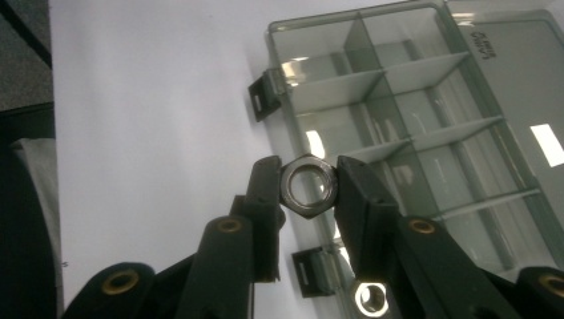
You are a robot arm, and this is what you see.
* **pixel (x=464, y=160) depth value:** 21.2 centimetres
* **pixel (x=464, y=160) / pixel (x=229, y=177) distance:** 17.2 centimetres
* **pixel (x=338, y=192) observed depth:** 9.1 centimetres
